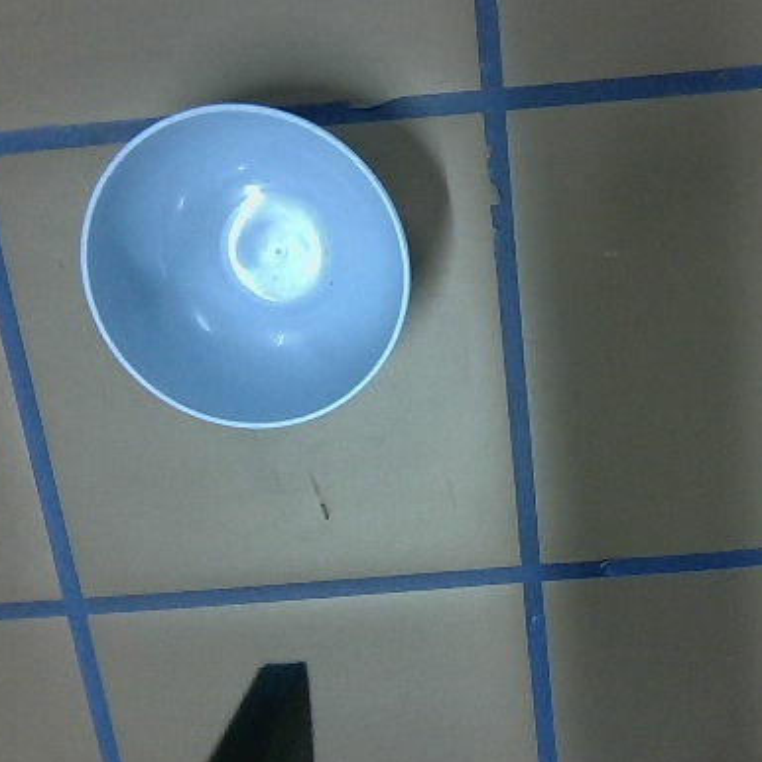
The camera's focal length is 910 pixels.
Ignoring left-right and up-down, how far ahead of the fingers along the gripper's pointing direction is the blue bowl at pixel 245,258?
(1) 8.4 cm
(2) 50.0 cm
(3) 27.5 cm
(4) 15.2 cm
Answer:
3
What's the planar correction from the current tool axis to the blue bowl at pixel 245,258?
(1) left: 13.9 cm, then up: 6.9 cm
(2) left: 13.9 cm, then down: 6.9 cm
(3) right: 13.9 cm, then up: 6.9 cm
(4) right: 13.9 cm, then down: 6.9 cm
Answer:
1
